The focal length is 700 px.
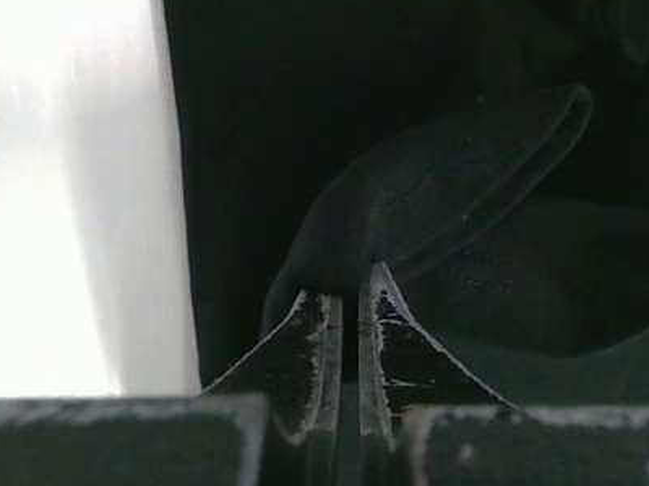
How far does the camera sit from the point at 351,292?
122 mm

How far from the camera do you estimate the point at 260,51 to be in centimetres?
19.5

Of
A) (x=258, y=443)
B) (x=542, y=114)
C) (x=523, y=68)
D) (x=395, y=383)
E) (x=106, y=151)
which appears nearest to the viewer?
(x=258, y=443)

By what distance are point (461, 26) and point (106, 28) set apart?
4.24 inches

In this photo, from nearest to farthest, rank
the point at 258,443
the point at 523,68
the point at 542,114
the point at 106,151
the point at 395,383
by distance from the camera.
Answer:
the point at 258,443, the point at 395,383, the point at 542,114, the point at 106,151, the point at 523,68

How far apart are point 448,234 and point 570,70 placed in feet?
0.338

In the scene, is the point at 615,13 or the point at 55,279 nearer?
the point at 55,279

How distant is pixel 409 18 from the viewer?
209 millimetres

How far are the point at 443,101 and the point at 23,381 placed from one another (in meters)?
0.149

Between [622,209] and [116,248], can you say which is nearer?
[116,248]

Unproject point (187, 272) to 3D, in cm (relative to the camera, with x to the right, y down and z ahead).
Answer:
(-4.0, 0.8, 20.9)

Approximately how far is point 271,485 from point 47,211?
0.164m

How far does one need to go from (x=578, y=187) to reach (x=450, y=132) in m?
0.112

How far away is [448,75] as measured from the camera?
0.220m

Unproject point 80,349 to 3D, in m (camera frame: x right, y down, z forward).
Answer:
(-0.068, 0.029, 0.202)

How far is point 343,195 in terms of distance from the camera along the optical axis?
0.485 ft

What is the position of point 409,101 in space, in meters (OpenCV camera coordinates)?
(0.027, -0.045, 0.218)

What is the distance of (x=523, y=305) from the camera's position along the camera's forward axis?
0.786ft

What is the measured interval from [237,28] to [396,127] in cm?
5.9

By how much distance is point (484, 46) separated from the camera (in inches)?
8.74

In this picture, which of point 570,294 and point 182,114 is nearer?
point 182,114

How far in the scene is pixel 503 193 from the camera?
7.26 inches

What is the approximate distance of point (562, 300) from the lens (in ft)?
0.800
